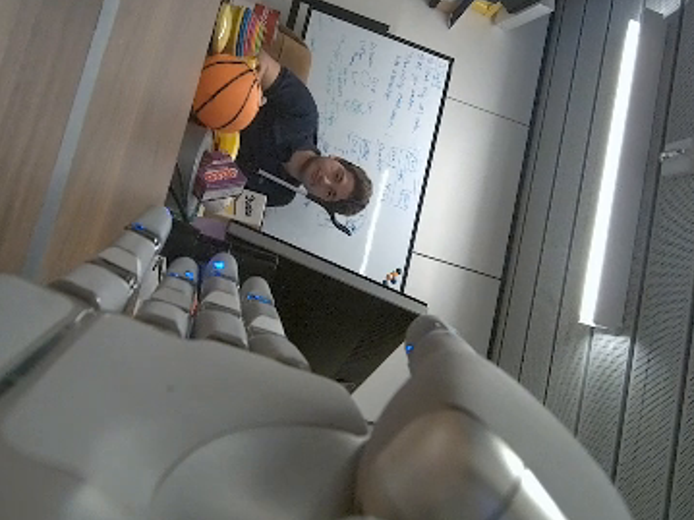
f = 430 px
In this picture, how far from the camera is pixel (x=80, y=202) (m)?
0.26 m
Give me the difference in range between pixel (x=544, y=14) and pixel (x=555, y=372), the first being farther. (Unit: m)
0.45 m
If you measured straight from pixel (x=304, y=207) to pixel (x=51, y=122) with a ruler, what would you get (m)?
1.82 m
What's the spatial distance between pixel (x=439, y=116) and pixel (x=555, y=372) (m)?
1.24 m
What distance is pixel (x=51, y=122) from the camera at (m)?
0.20 m
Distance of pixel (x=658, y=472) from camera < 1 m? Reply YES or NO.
NO
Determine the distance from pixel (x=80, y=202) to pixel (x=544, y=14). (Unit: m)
2.88 m
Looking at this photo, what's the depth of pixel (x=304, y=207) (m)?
2.01 m
